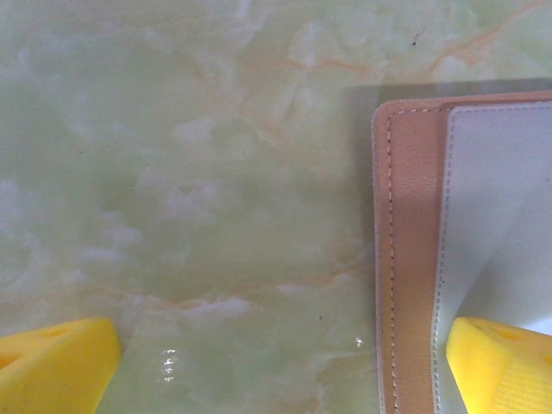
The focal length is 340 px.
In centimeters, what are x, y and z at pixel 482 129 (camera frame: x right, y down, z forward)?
(5.4, -2.0, 8.8)

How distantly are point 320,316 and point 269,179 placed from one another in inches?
1.60

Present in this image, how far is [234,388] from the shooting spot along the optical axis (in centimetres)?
9.5

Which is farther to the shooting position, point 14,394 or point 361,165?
point 361,165

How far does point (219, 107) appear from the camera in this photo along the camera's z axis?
0.300 ft

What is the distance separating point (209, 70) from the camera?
91 mm

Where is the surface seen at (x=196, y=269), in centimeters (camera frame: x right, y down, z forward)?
(-2.2, 1.7, 9.3)

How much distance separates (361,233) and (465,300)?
34 mm

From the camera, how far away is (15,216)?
0.09 meters

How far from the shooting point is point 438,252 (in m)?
0.09

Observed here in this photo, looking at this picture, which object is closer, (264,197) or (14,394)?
(14,394)

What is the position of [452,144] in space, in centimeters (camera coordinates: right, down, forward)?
(4.6, -1.6, 8.8)

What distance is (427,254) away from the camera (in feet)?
0.30

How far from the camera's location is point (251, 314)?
0.09 m

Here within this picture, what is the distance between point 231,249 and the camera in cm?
9.3

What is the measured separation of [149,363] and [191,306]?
2.0cm

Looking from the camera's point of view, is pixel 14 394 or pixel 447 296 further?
pixel 447 296

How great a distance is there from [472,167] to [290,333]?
0.218 ft

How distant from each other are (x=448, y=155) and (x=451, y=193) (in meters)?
0.01

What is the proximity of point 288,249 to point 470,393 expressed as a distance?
5.7 cm

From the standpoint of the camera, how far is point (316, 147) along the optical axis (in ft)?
0.30
